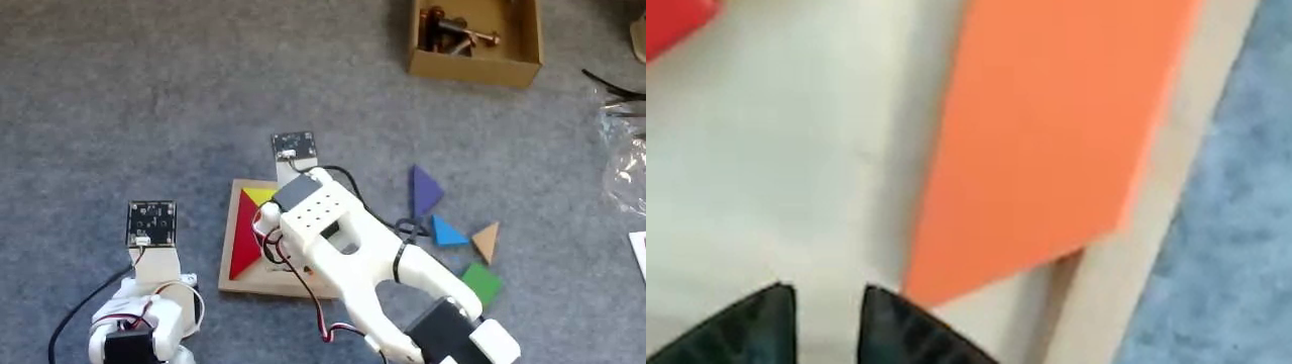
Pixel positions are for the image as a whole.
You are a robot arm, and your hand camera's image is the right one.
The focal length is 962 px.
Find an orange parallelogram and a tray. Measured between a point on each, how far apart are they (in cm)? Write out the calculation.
Orange parallelogram: at (1072, 71), depth ≈ 11.6 cm
Tray: at (786, 159), depth ≈ 12.9 cm
Offset in the image plane ≈ 3.7 cm
Depth offset = 12.9 - 11.6 = 1.3 cm
Straight-line distance = sqrt(offset in the image plane^2 + depth offset^2) = sqrt(3.7^2 + 1.3^2) = 3.9 cm
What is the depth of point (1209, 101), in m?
0.12
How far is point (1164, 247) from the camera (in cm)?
13.5
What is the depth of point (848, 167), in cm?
12.9
